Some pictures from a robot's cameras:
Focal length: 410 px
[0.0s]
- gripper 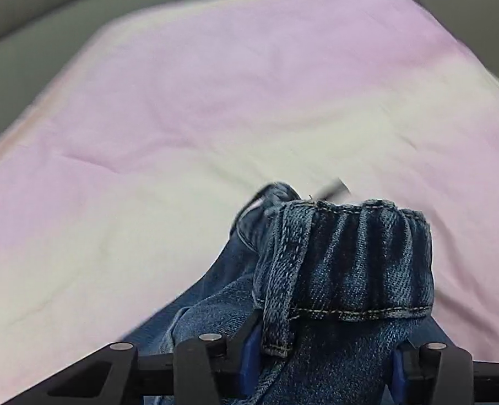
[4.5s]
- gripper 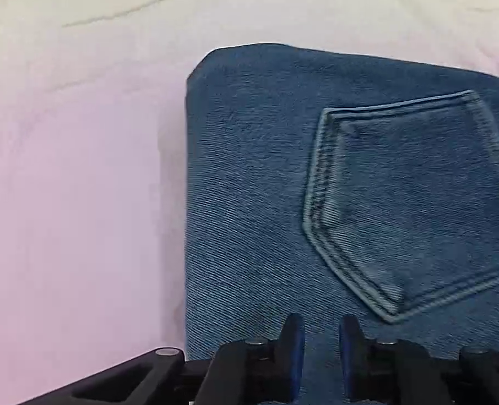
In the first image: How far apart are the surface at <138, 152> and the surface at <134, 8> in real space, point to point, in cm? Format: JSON {"estimate_cm": 50.8}
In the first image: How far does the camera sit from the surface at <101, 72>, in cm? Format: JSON {"estimate_cm": 74.0}
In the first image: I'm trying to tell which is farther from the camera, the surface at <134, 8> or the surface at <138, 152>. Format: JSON {"estimate": "surface at <134, 8>"}
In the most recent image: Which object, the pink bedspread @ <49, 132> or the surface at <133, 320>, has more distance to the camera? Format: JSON {"estimate": "pink bedspread @ <49, 132>"}
